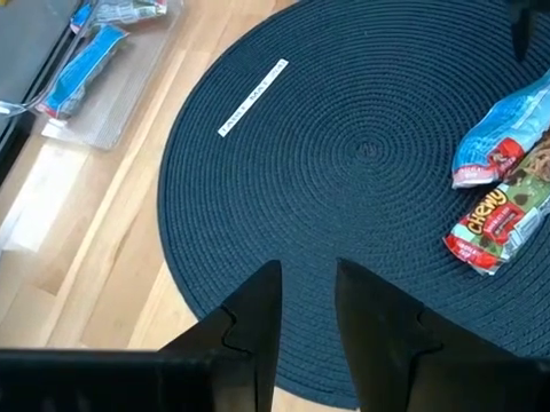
Relative to the camera, is the point at [139, 228] nearer than the point at [167, 29]? Write 1 for yes and 0 for no. 1
Estimate depth: the point at [7, 197]. Give it in cm. I'd estimate 38.8 centimetres.
Please report the distance between the lens and the point at [544, 271]. Give it in cm. Estimated at 24.4 centimetres.
Pick the nearer of the point at [345, 282] and the point at [191, 188]. Going with the point at [345, 282].
